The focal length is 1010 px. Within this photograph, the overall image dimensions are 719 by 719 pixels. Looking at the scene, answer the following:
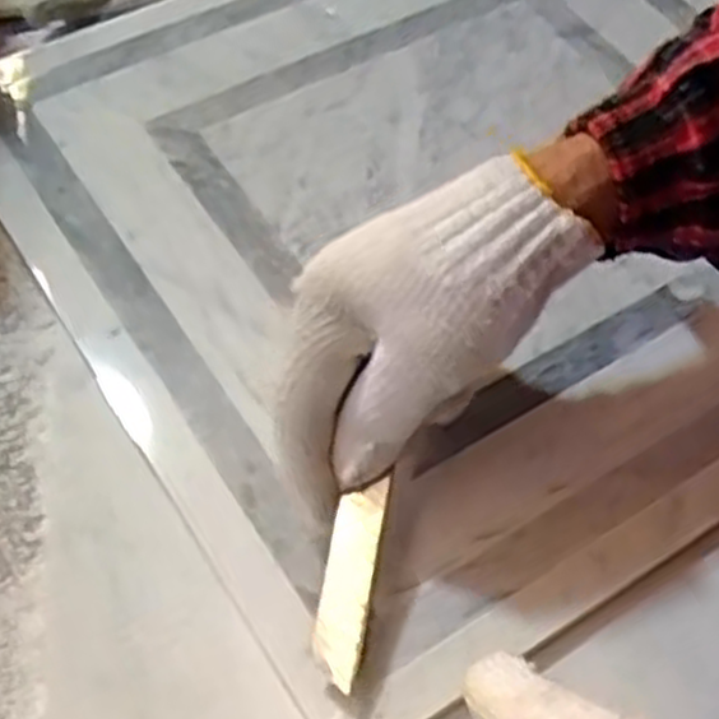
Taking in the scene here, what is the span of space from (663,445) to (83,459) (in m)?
0.237

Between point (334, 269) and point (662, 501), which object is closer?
point (334, 269)

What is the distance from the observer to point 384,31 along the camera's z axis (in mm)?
549

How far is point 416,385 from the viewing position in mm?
330

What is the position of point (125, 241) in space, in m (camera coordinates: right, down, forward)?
(-0.105, -0.053, 0.475)

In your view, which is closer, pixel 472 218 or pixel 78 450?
pixel 472 218

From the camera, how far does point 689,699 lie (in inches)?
13.90

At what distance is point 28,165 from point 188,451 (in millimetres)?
188

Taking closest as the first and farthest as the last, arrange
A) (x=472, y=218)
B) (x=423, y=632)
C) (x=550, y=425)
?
(x=472, y=218)
(x=423, y=632)
(x=550, y=425)

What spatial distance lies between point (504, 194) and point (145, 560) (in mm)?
194

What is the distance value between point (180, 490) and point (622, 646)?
18.0cm

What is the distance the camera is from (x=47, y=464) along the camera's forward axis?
0.427 m

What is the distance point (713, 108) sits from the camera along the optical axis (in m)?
0.321

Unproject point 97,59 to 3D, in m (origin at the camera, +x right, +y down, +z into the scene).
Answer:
(-0.133, -0.153, 0.542)

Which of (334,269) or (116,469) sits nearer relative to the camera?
(334,269)

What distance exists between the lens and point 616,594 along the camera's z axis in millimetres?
371

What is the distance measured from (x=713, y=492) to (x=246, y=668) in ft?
0.632

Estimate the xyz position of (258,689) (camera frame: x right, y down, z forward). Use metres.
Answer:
(-0.036, 0.117, 0.357)

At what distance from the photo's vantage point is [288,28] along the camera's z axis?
54.9 cm

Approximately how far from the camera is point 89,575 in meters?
0.391

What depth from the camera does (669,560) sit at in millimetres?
379

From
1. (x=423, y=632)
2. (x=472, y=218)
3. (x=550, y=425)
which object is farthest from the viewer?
(x=550, y=425)

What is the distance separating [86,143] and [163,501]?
20.2cm
